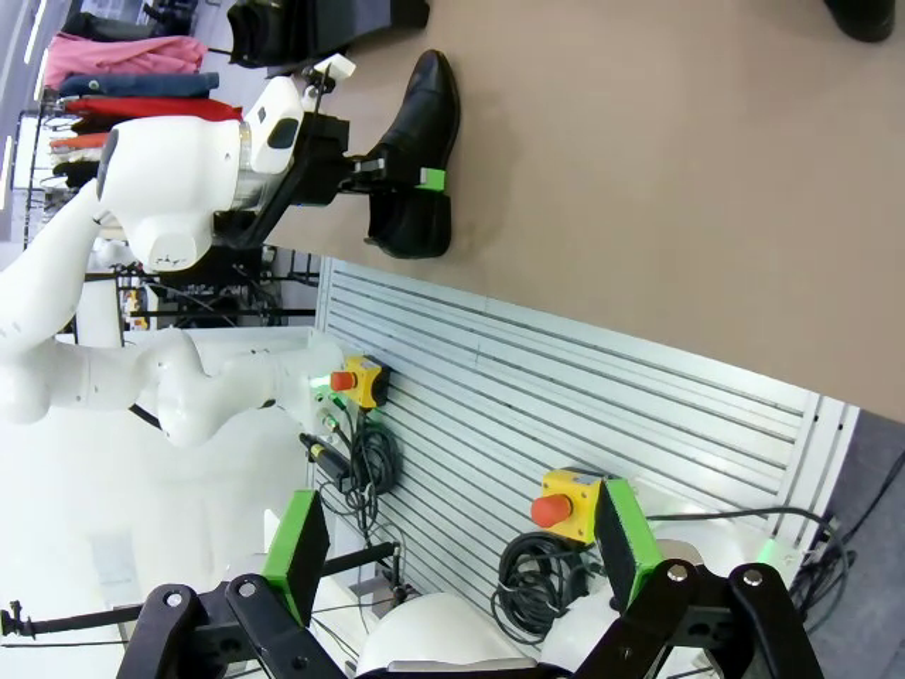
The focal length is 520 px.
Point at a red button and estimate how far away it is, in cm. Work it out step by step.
Position in the image: (552, 509)
Endpoints: (531, 515), (570, 506)
Size in pixels = √((570 - 531)² + (515 - 506)²) = 40 px
Real size ≈ 4.8 cm
Depth = focal length × real size / size in pixels = 520 × 4.8 / 40 = 62.4 cm
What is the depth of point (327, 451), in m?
1.110
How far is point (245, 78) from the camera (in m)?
3.526
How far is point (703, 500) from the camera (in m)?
0.532
